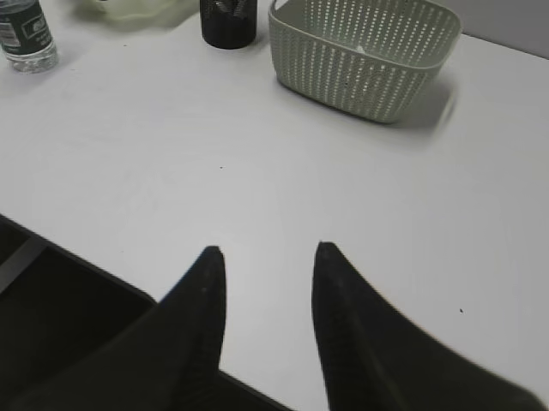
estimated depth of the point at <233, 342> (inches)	13.1
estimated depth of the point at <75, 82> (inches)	20.3
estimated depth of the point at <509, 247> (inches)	15.8
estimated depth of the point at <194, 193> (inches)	16.5
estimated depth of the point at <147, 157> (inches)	17.5
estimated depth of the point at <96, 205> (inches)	16.0
